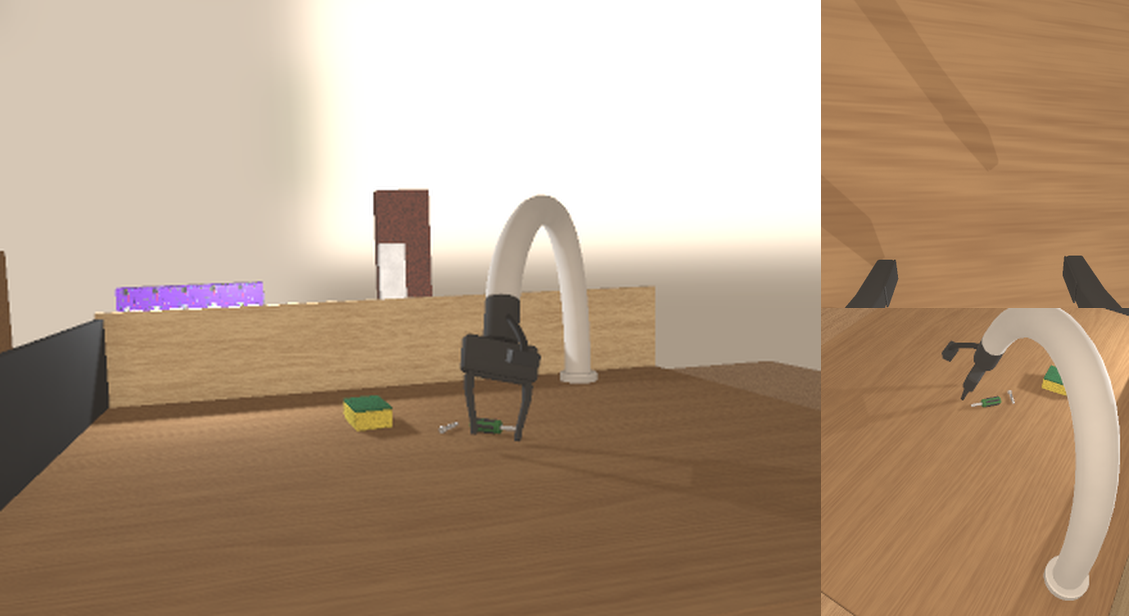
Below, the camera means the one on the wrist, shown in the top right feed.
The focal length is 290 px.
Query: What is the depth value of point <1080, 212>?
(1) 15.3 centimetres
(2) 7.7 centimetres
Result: 1
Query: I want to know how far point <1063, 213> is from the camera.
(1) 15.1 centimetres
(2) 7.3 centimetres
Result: 1
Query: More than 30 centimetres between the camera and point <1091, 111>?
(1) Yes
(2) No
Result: 2
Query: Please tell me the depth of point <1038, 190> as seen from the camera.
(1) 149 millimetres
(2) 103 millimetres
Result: 1
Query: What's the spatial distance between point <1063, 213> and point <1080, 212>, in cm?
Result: 1.0 centimetres
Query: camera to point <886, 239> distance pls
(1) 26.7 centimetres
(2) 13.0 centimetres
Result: 2
